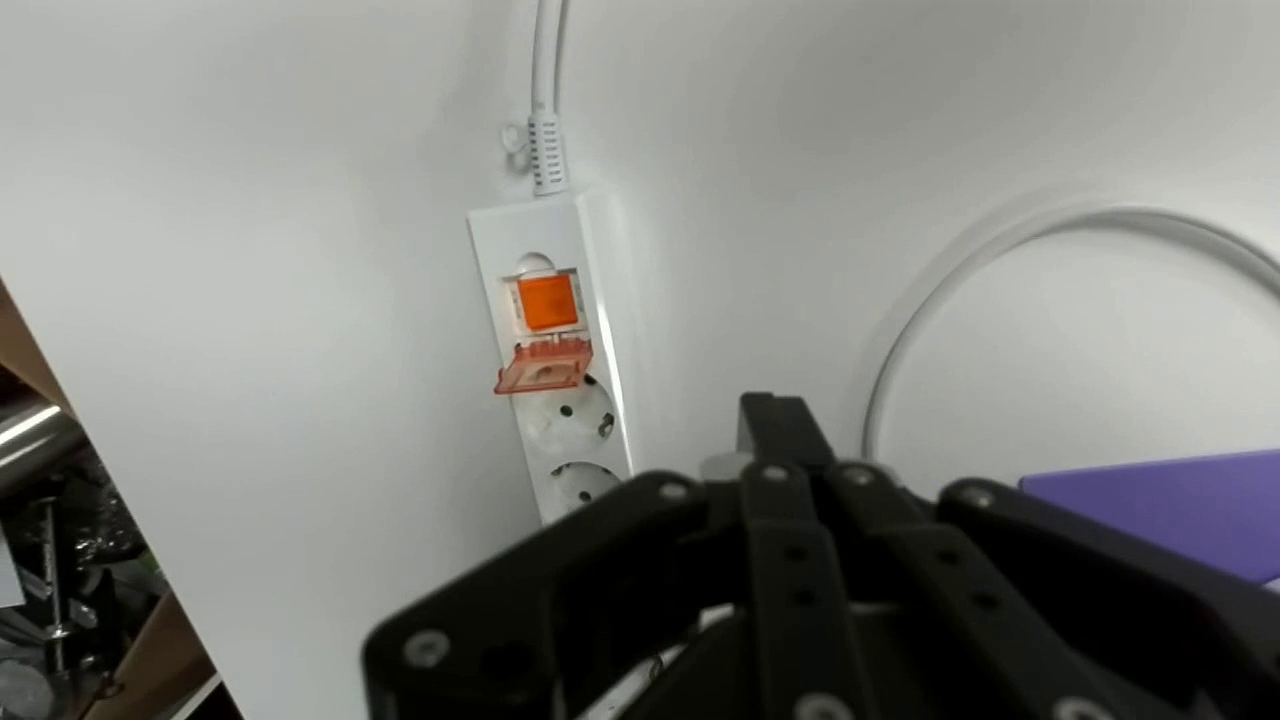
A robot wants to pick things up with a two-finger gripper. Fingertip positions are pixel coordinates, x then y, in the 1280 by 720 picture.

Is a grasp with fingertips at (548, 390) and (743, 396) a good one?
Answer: No

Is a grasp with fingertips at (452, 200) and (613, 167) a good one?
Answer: No

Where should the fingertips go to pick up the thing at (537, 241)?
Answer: [[483, 371], [641, 354]]

